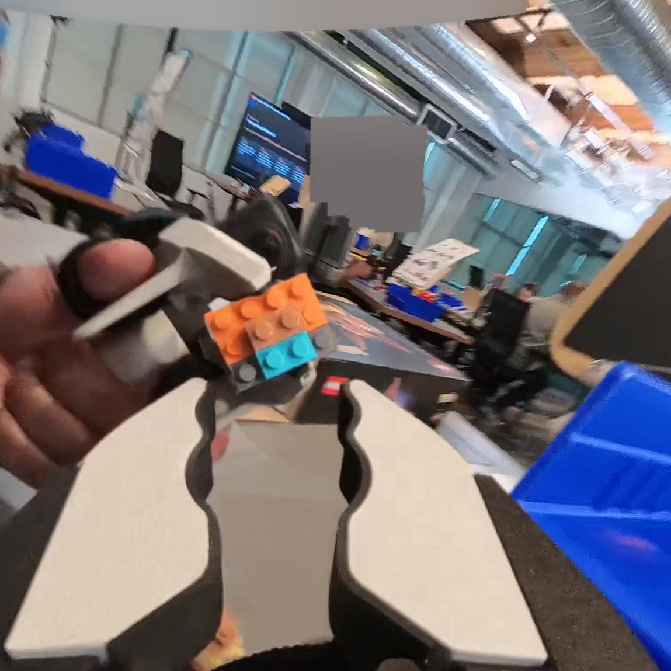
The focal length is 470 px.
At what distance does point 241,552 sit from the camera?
248 millimetres

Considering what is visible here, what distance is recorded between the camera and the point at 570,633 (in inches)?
2.52

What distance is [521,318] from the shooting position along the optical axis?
3.859m

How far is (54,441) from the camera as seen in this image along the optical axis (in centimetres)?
17.6

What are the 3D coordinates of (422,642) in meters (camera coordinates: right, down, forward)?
(0.012, 0.042, 0.060)

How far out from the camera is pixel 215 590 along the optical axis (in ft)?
0.222

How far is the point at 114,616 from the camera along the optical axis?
56mm

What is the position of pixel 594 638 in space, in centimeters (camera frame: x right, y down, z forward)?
(3.5, 4.3, 6.4)

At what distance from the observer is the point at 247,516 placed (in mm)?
281

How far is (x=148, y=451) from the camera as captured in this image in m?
0.090

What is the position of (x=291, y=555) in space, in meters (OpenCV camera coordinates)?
(-0.029, 0.137, 0.267)

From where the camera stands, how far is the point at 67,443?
0.177 m
